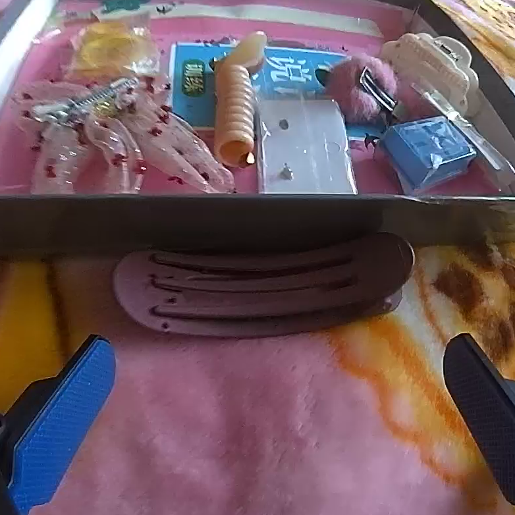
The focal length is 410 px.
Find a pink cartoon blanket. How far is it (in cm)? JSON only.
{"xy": [271, 500], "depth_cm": 11.1}
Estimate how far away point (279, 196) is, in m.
0.127
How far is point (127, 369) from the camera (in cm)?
12.5
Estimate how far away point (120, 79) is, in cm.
15.6
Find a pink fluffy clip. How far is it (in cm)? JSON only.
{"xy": [344, 90], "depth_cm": 19.5}
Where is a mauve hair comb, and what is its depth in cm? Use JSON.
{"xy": [172, 292], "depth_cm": 13.5}
